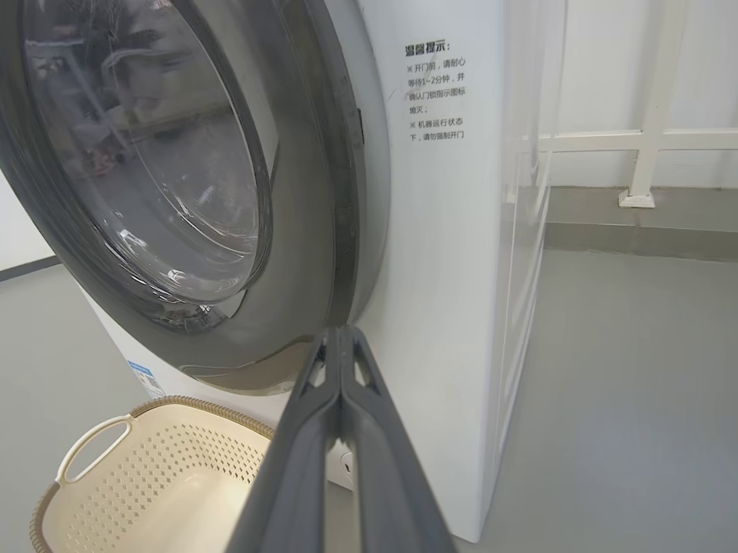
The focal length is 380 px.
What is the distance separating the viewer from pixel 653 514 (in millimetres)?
451

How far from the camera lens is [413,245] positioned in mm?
242

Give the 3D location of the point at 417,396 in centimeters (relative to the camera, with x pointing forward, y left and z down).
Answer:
(31.7, -4.0, 9.9)

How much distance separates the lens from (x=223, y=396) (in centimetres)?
48.1

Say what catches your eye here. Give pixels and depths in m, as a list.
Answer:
- white railing [643, 139]: 0.873 m

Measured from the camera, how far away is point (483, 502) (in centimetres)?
37.5

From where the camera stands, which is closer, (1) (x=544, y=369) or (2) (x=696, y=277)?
(1) (x=544, y=369)

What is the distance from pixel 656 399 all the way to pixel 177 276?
0.69 metres

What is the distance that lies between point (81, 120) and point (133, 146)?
5.3cm

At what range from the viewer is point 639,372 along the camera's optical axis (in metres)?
0.64

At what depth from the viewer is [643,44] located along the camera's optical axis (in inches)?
32.01

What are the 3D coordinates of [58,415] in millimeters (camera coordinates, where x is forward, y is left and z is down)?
(682, 621, 282)

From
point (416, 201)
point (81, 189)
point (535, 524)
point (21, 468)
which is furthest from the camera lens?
point (21, 468)

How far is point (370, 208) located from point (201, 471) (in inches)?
21.15

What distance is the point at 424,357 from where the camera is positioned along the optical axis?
0.950 ft

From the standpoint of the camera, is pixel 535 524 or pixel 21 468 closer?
pixel 535 524

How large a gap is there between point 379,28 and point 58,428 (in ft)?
2.84

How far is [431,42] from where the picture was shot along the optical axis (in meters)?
0.18
